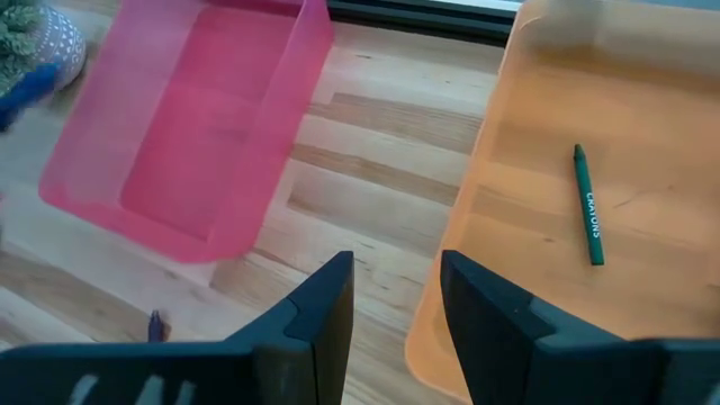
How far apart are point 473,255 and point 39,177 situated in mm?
463

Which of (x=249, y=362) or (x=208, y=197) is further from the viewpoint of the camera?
(x=208, y=197)

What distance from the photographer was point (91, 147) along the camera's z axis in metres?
0.34

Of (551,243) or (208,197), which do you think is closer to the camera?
(551,243)

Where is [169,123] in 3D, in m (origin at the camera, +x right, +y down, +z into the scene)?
(-0.201, -0.082, 0.373)

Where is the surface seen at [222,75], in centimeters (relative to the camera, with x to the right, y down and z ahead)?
(-14.5, -12.9, 36.8)

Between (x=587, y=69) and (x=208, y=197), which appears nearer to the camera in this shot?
(x=587, y=69)

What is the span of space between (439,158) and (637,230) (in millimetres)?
148

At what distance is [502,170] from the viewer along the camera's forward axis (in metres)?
0.28

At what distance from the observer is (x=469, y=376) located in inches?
3.35

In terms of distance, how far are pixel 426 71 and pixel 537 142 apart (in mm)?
110

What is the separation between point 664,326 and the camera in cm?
23.9

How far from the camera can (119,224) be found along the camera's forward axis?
0.32m

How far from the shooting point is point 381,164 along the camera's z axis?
0.31 metres

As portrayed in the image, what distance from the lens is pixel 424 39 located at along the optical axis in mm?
323

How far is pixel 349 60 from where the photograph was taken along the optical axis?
33.7 cm

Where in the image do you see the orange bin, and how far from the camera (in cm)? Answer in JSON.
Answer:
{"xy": [630, 280], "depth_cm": 24.9}

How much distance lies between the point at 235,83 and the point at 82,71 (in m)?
0.21
